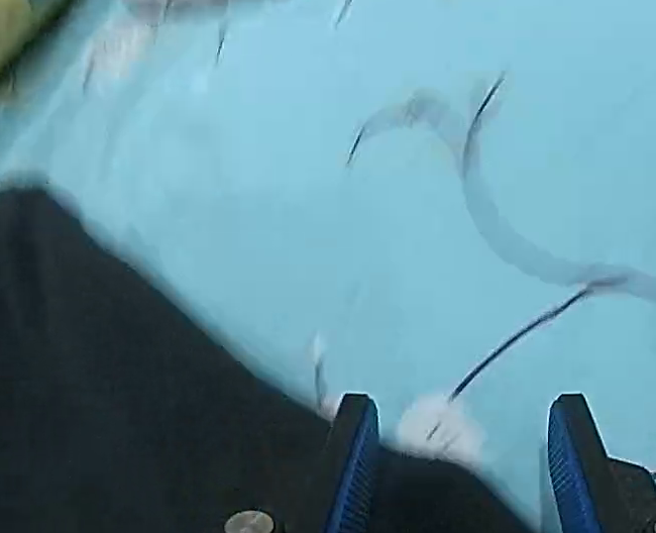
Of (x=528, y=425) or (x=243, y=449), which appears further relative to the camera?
(x=243, y=449)

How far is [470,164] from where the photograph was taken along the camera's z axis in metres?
0.184

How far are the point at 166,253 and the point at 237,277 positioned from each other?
0.152 ft

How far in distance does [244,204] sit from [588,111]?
128 millimetres

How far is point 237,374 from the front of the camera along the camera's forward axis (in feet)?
0.582

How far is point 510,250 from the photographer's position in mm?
163

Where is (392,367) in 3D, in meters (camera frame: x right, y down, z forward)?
(0.017, 0.028, 0.167)

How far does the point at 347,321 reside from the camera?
183mm

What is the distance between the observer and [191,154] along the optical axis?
0.887ft

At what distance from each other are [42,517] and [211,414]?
0.078 meters

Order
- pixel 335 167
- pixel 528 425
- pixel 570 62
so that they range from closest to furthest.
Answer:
pixel 528 425
pixel 570 62
pixel 335 167

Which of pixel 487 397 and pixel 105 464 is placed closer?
pixel 487 397

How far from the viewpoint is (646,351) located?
0.425 feet

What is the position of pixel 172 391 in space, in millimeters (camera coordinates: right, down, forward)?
(-49, 38, 184)

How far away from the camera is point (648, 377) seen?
0.415 ft

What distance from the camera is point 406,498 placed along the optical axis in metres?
0.135

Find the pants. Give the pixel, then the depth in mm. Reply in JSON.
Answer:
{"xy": [143, 394], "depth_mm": 189}

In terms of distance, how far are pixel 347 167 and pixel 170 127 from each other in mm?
120
